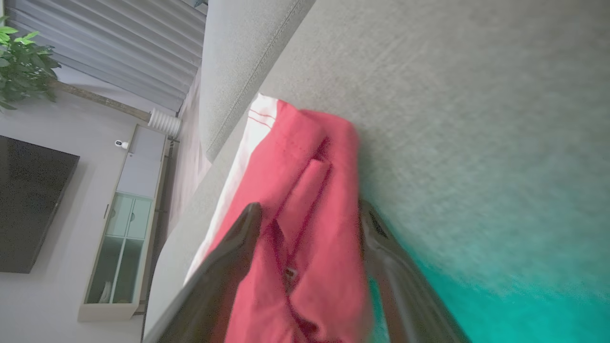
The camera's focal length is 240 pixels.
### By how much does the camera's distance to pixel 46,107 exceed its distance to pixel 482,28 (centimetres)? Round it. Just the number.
233

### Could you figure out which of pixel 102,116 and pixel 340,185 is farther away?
pixel 102,116

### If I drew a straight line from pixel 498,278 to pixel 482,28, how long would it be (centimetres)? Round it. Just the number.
8

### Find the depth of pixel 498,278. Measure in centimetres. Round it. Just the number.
6

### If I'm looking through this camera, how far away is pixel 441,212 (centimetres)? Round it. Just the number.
8

